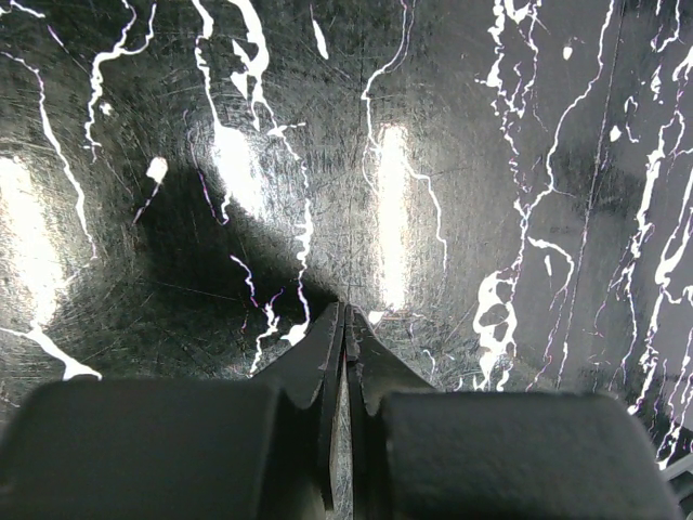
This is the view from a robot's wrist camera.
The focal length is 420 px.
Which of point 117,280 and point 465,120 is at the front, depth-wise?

point 117,280

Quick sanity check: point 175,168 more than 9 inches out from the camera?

no

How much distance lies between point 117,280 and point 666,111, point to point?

around 9.5 inches

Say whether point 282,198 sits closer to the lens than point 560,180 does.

yes

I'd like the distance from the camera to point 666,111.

around 7.8 inches

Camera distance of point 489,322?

around 7.4 inches

